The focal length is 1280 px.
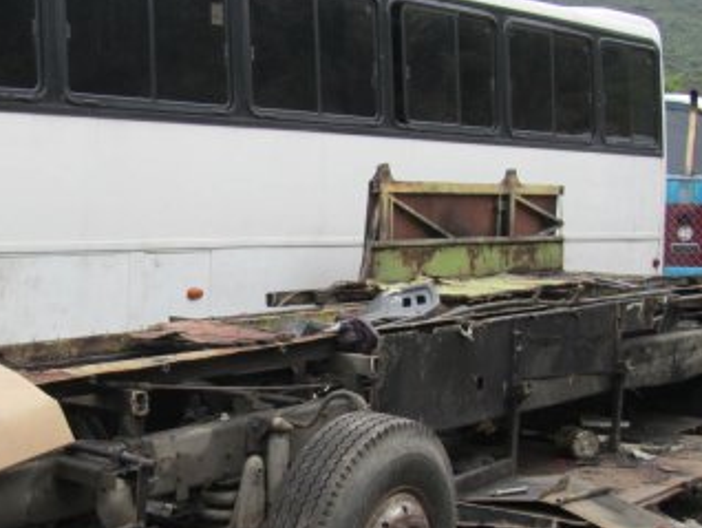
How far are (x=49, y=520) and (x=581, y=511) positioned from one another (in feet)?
8.20

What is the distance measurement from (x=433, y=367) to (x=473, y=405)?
0.41 metres

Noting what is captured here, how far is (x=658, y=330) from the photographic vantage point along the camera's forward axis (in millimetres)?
7584

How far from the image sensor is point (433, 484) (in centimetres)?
465

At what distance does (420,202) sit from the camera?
804cm

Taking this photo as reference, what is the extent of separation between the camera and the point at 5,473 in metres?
3.61

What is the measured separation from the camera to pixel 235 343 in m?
4.65

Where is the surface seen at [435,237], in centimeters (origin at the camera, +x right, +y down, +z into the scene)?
(52, -16, 809)

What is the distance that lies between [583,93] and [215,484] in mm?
8325

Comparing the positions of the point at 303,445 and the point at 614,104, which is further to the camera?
the point at 614,104

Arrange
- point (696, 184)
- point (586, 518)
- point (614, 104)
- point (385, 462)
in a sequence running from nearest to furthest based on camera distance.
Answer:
1. point (385, 462)
2. point (586, 518)
3. point (614, 104)
4. point (696, 184)

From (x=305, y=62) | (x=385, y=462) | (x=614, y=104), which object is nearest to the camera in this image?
(x=385, y=462)

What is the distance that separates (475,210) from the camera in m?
8.58

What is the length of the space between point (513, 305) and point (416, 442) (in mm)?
1970

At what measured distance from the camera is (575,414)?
7.63 meters

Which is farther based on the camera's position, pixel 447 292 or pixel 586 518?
pixel 447 292

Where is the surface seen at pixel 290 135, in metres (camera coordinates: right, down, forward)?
(-0.42, -0.87, 8.71)

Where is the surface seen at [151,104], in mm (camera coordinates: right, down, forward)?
(-1211, -966, 7701)

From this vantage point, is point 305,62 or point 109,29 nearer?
point 109,29

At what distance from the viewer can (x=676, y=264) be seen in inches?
661

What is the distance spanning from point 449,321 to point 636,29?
26.5 ft

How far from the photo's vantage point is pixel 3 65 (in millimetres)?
6851

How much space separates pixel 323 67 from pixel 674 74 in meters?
56.3
